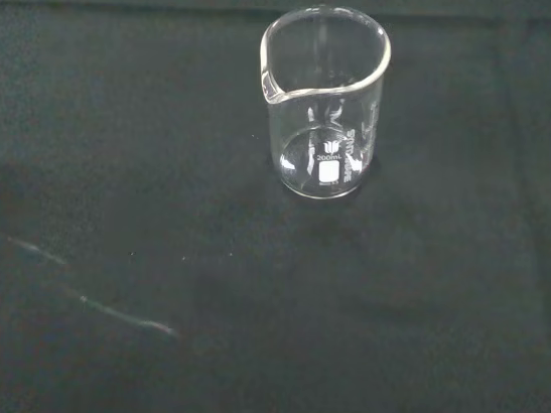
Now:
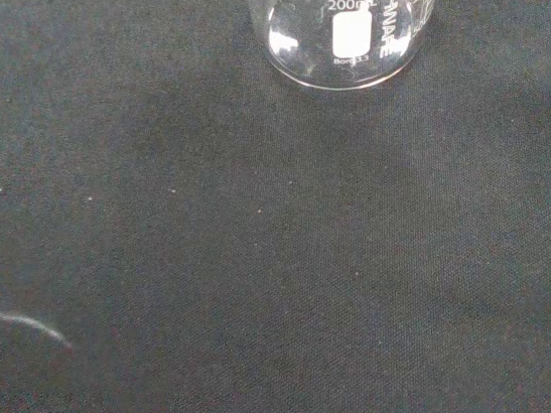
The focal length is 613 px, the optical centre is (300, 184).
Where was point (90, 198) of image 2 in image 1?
[183, 258]
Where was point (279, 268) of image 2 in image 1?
[290, 295]
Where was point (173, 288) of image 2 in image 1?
[232, 306]
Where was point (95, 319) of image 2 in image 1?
[190, 322]
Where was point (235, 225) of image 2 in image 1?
[265, 272]
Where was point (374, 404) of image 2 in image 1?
[340, 363]
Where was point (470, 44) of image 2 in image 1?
[394, 174]
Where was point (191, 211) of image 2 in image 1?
[240, 264]
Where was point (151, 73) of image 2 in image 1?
[214, 187]
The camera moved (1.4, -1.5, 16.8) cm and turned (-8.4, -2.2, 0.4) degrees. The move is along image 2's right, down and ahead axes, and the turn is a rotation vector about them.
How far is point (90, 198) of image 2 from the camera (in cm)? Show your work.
Same point in image 1: (183, 258)
Lens distortion: small
With the camera's turn undone = (183, 258) rotated by (8.4, 2.2, -0.4) degrees = (208, 168)
Shift in x = 208 - 90 = 118 px
Pixels from centre = 208 - 300 = -92 px
Depth = (focal length * move right - pixels from centre * move ahead) / shift = (613 * 1.4 - (-92) * 16.8) / 118 = (858.2 - (-1545.6)) / 118 = 2403.8 / 118 = 20.4 cm
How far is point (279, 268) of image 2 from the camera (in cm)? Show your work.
Same point in image 1: (290, 295)
Lens distortion: small
With the camera's turn undone = (290, 295) rotated by (8.4, 2.2, -0.4) degrees = (314, 204)
Shift in y = 204 - 268 = -64 px
Pixels from centre = 204 - 184 = 20 px
Depth = (focal length * move down - pixels from centre * move ahead) / shift = (613 * (-1.5) - 20 * 16.8) / (-64) = (-919.5 - 336) / (-64) = -1255.5 / (-64) = 19.6 cm
